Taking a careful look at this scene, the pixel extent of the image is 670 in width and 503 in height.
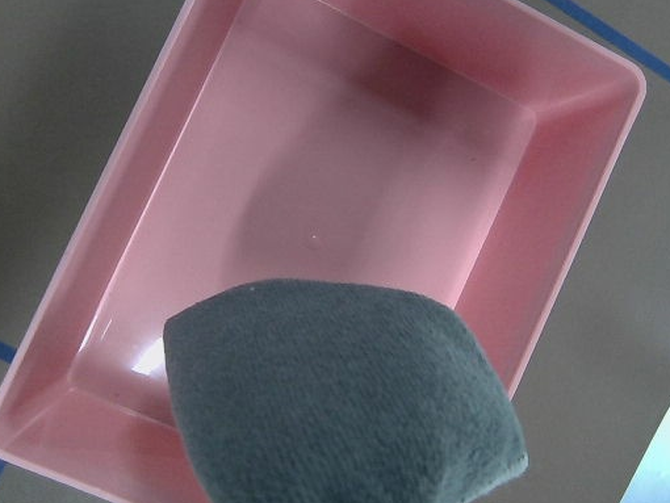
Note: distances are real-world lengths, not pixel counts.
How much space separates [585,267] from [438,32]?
203 mm

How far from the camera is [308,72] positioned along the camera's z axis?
0.414m

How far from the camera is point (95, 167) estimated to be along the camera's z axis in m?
0.394

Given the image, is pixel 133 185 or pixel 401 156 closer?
pixel 133 185

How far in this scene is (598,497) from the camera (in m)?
0.463

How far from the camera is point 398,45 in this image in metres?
0.424

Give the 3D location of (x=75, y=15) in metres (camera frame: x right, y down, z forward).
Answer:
(-0.170, -0.155, 0.389)

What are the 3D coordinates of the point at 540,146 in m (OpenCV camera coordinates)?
(0.143, -0.073, 0.426)

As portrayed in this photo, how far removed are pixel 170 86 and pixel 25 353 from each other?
159 mm

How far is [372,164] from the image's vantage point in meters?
0.423

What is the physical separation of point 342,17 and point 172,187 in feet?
0.542

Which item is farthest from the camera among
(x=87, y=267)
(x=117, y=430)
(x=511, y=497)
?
(x=511, y=497)

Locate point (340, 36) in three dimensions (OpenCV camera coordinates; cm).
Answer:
(0.4, -14.9, 41.8)

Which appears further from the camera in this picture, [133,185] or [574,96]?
[574,96]

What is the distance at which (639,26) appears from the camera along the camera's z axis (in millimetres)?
455

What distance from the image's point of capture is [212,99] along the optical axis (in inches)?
15.90

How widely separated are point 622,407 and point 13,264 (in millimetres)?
443

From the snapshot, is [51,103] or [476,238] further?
[476,238]

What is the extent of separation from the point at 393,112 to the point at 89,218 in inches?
8.61

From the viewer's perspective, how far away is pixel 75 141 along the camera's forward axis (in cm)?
39.2

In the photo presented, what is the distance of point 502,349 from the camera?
1.189 ft

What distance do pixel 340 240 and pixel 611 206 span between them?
0.206 m

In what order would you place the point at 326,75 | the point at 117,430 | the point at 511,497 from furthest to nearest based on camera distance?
the point at 511,497, the point at 326,75, the point at 117,430
